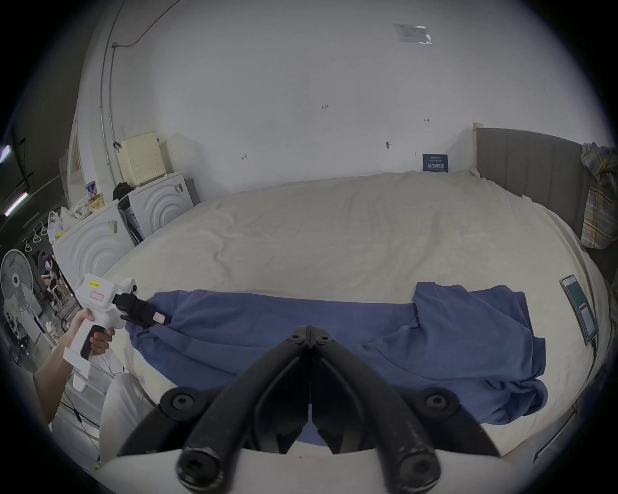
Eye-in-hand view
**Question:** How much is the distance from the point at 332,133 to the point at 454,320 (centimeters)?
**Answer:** about 111.5 cm

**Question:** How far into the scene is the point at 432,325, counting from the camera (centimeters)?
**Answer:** about 17.4 cm

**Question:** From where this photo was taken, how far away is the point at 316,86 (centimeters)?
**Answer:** about 81.8 cm

